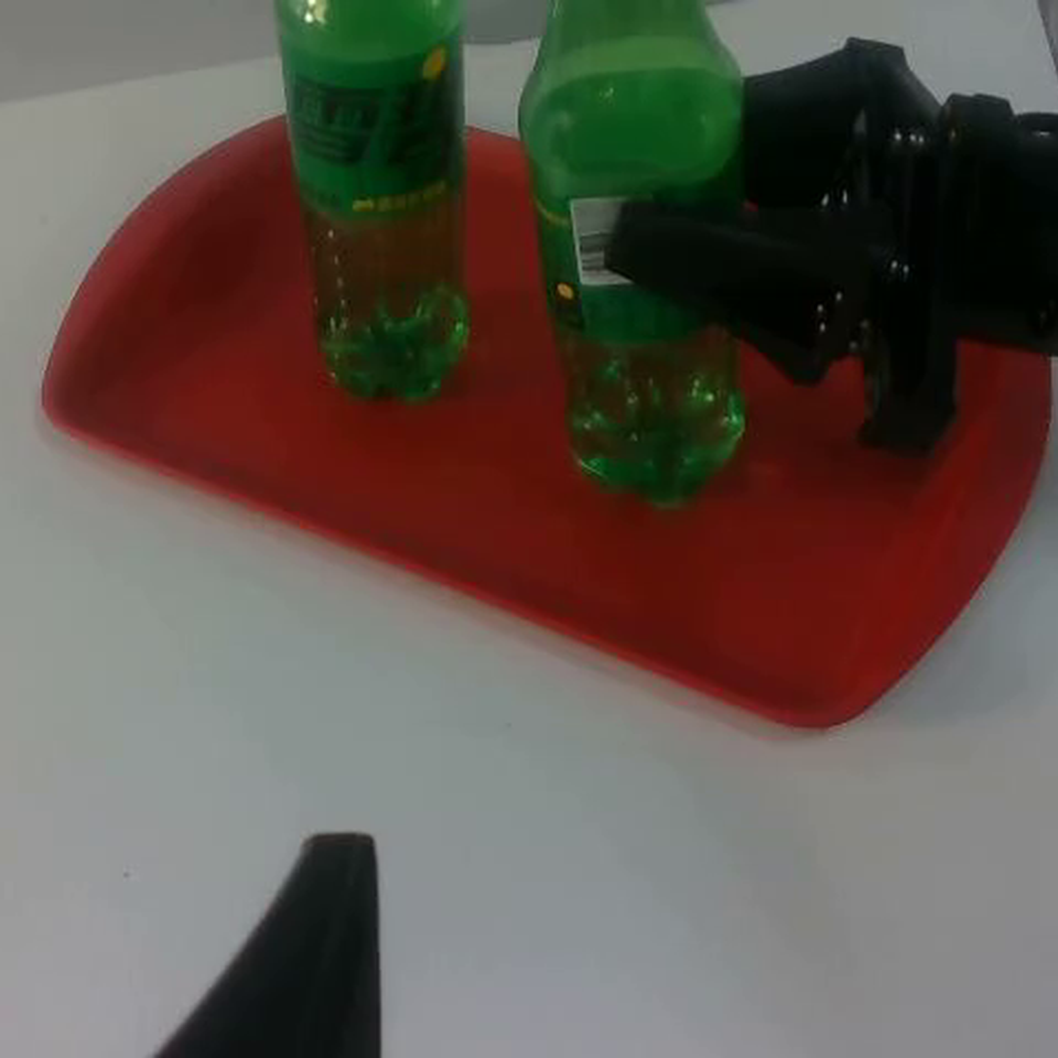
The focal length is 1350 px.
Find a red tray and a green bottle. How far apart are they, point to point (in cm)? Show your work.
Red tray: pixel (785, 596), depth ≈ 48.6 cm
Green bottle: pixel (373, 67), depth ≈ 43.6 cm
Gap across the image ≈ 22.5 cm
Depth gap = 48.6 - 43.6 = 5.0 cm
Straight-line distance = √(gap across the image² + depth gap²) = √(22.5² + 5.0²) = 23.0 cm
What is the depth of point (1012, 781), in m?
0.438
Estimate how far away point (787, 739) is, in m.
0.450
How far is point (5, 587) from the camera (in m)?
0.503
